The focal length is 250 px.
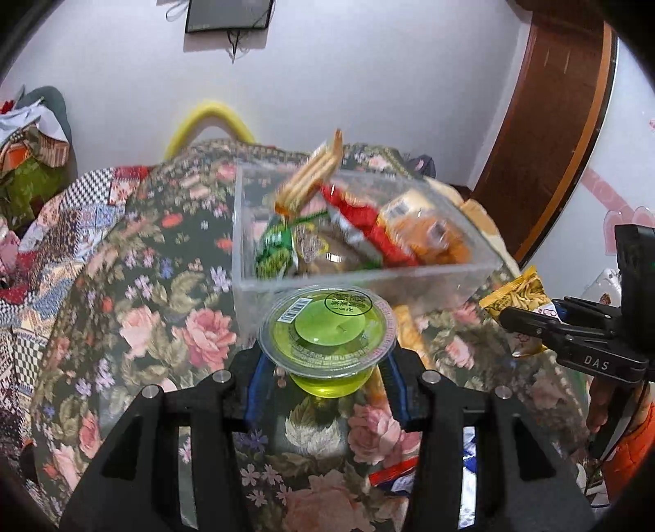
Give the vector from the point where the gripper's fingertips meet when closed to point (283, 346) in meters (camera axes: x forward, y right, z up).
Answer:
(-0.040, -0.017, 0.004)

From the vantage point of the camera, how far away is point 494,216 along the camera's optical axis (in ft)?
5.82

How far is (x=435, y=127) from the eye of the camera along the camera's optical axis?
4.907 feet

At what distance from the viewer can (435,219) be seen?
213 millimetres

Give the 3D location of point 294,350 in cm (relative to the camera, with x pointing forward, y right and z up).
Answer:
(8.9, -1.3, -3.2)

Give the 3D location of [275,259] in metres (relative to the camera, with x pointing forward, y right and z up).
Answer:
(0.194, -0.041, 0.004)

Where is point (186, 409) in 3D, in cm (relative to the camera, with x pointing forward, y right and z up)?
(5.9, -4.4, -4.5)

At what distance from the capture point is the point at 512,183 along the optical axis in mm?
1538

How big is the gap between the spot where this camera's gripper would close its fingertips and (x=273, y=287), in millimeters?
40

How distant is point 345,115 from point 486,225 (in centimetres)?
119.0

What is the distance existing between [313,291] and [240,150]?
0.56 meters

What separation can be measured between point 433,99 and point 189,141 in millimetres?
1525

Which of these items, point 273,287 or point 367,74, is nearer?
point 273,287

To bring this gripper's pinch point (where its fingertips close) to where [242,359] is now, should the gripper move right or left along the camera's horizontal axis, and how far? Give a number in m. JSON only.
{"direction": "left", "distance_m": 0.032}

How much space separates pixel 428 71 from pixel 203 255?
169.0 cm

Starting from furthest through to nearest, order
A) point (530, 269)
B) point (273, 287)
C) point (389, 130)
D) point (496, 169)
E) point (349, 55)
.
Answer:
1. point (496, 169)
2. point (389, 130)
3. point (349, 55)
4. point (530, 269)
5. point (273, 287)

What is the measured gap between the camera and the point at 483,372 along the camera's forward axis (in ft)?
0.64

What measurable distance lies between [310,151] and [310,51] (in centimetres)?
61.1

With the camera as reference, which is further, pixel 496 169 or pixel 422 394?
pixel 496 169

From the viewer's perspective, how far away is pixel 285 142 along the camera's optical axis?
1296 millimetres

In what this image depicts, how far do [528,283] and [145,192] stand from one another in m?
0.55

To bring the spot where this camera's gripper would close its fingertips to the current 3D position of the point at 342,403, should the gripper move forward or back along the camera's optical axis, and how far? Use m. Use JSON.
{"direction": "forward", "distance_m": 0.032}

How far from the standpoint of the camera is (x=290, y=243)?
20.6 cm

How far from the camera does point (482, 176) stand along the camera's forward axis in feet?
5.97

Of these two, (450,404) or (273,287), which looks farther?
(273,287)

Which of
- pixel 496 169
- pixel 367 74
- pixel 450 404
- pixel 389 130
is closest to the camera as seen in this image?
pixel 450 404

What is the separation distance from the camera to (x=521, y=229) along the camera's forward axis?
5.007ft
